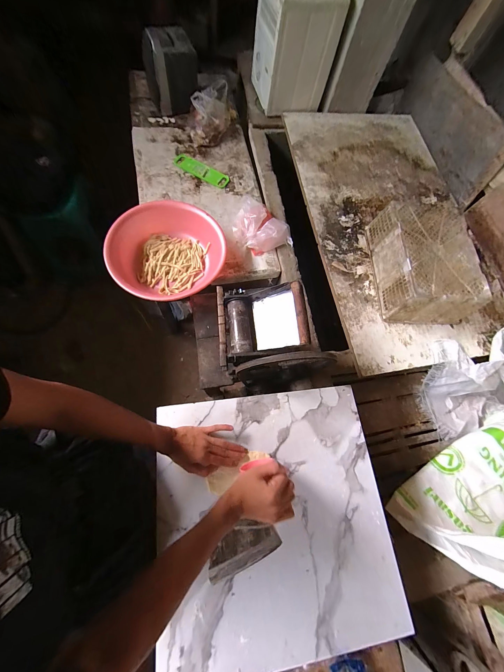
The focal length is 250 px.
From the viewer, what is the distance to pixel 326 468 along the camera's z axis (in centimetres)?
58.9

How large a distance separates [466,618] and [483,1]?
7.520 feet

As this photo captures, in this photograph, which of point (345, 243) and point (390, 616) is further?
point (345, 243)

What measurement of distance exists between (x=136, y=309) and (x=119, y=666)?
1.538 meters

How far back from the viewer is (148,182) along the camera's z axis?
1141 millimetres

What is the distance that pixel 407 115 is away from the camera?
4.805ft

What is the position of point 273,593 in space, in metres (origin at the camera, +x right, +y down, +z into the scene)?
(0.044, 0.516, 0.505)

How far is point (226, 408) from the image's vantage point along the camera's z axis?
60.9 cm

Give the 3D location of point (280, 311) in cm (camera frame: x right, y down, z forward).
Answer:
(12.4, -10.9, 107.9)

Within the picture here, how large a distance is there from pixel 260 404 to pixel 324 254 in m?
0.740

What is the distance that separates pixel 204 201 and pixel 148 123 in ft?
1.920

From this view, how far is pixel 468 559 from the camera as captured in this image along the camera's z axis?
0.690m

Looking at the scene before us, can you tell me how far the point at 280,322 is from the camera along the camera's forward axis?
1.099 metres

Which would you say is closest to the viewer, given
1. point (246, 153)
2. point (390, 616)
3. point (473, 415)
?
point (390, 616)

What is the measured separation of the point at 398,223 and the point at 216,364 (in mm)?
869

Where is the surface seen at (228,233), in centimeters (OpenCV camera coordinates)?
(-9.9, -44.2, 106.6)

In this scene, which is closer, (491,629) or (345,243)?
(491,629)

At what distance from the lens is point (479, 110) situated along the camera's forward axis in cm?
113.1

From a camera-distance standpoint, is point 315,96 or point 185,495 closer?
point 185,495

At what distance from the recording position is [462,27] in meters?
1.175

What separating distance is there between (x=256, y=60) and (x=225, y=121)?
0.350 metres

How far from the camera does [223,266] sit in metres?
1.026

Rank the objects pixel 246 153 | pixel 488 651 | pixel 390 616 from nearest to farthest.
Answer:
pixel 390 616
pixel 488 651
pixel 246 153
